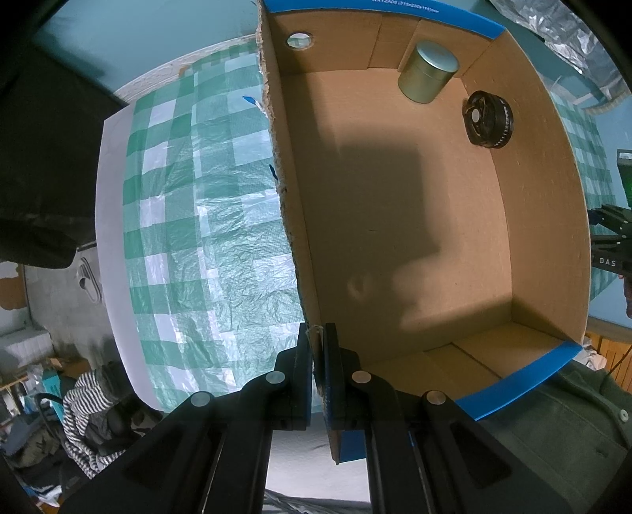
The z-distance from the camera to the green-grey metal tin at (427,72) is 5.6 inches.
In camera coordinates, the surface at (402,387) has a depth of 6.4 inches.
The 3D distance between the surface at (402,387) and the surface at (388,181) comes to 6.8 inches.
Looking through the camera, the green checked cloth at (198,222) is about 7.9 inches away.
